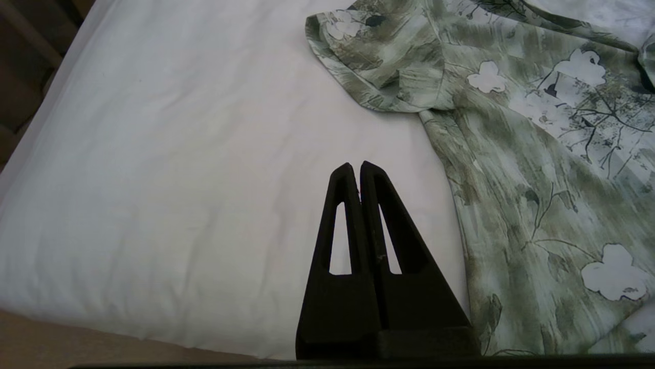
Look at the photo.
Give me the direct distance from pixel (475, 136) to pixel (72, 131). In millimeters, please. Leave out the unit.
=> 383
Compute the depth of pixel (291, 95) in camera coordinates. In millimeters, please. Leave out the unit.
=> 337
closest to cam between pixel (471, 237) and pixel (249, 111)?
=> pixel (471, 237)
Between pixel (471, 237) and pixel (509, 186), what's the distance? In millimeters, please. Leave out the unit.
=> 61
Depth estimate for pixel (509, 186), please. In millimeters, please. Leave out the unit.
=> 285
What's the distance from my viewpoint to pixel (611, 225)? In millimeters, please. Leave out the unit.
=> 274
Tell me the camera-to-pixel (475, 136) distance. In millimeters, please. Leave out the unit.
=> 306
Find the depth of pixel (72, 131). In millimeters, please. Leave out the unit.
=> 318
